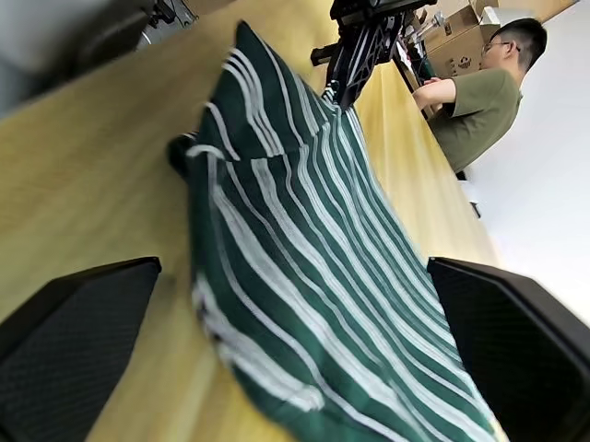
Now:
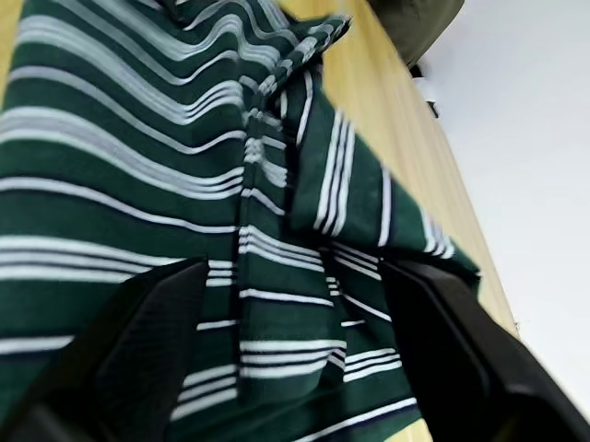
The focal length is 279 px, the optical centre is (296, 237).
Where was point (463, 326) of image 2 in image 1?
on the gripper
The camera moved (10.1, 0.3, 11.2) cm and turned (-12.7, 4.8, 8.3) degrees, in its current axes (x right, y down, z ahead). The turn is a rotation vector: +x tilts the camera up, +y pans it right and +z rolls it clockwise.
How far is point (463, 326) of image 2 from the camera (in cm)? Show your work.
In image 1: it moves with the camera, so can't triangulate
Depth by eye ≈ 5.6 cm
